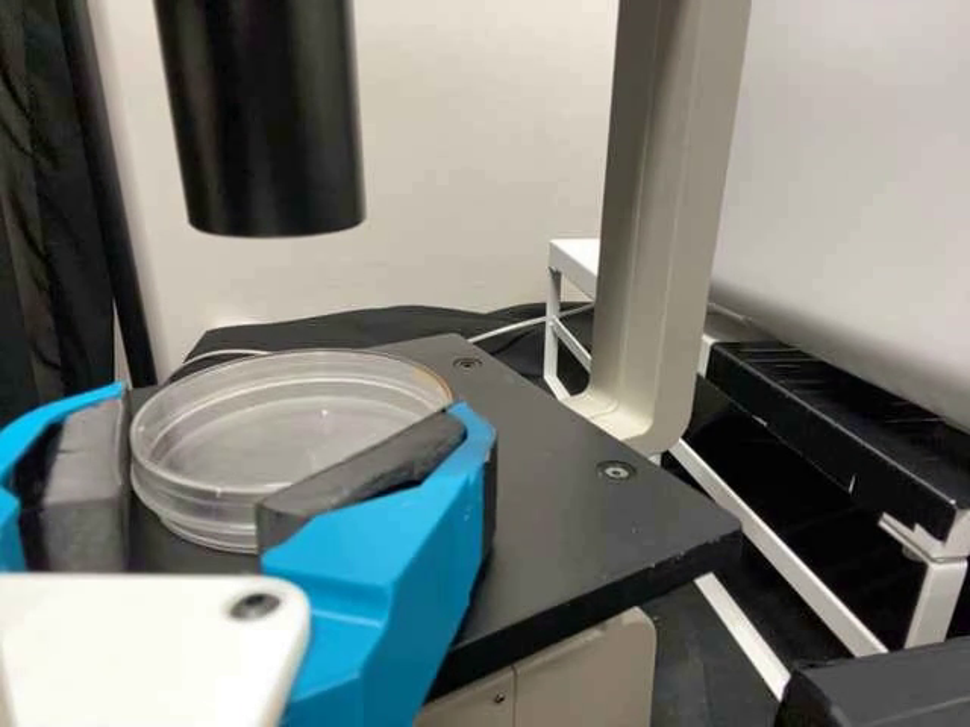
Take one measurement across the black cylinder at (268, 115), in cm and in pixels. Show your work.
True size ≈ 4.3 cm
Edges: (172, 122), (359, 110)
Apparent size = sqrt((359 - 172)^2 + (122 - 110)^2) = 187 px
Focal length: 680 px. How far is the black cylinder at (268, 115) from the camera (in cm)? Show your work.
Distance from the camera = focal length * true size / apparent size = 680 * 4.3 / 187 = 15.6 cm
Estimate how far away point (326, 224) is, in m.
0.172
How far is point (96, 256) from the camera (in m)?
0.753
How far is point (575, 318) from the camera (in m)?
0.707
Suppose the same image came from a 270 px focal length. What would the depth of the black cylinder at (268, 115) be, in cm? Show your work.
Distance from the camera = focal length * true size / apparent size = 270 * 4.3 / 187 = 6.2 cm
